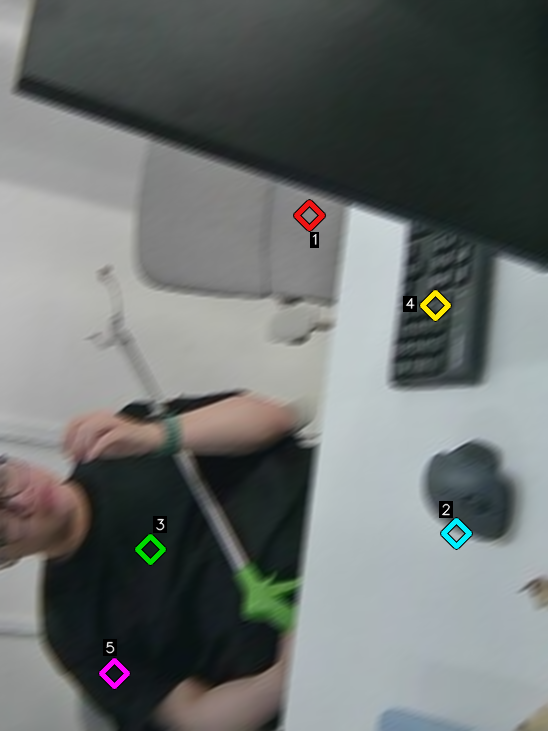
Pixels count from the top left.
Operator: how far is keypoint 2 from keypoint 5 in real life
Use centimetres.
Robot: Around 84.7 cm
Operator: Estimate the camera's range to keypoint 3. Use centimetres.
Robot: Around 143.6 cm
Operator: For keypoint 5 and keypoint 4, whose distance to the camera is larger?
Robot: Keypoint 5
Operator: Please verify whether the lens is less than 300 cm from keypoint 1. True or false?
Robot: True
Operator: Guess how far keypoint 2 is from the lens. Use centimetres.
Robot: Around 80.2 cm
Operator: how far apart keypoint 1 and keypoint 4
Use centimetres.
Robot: Around 87.6 cm
